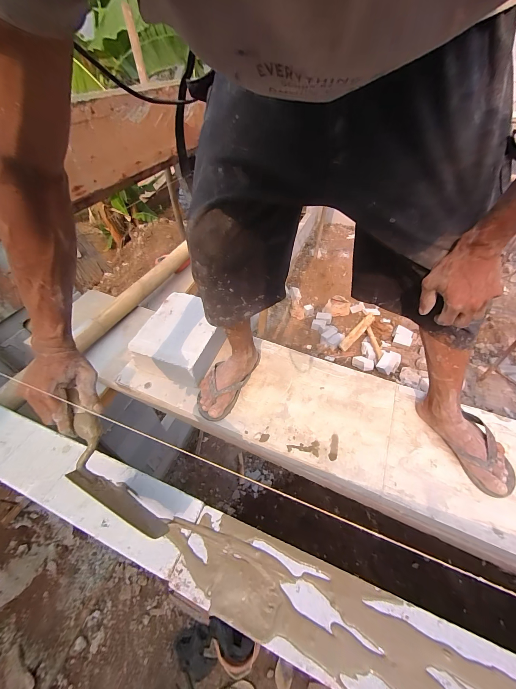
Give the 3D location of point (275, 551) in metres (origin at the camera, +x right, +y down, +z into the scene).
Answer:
(0.023, 0.275, 0.365)

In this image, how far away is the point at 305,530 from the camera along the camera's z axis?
1870 mm

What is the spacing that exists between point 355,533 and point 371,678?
180.6 cm

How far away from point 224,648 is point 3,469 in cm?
175.1

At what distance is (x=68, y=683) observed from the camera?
1.468m

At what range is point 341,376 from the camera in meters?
0.777

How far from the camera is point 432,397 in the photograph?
0.628 m

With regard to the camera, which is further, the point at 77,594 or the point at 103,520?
the point at 77,594

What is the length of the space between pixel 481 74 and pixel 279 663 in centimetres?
239.2

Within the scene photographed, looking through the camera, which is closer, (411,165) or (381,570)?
(411,165)

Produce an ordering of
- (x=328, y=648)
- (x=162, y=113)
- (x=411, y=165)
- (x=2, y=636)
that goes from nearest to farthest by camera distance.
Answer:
(x=328, y=648)
(x=411, y=165)
(x=162, y=113)
(x=2, y=636)

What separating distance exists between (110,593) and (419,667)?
221.7 cm

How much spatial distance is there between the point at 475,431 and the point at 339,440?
0.954 ft

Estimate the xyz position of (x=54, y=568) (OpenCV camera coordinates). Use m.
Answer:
(-1.284, 1.411, 1.730)

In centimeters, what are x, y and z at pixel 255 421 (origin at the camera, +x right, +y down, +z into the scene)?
(-0.7, 19.5, 69.4)

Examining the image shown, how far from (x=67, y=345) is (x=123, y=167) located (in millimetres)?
1224

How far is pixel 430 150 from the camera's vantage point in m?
0.362

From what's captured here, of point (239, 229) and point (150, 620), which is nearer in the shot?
point (239, 229)

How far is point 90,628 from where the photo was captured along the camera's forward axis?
64.23 inches

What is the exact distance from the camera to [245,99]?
0.347 m

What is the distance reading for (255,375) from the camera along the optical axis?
0.783 metres

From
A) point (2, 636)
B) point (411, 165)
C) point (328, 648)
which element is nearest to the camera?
point (328, 648)

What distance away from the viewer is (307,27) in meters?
0.146
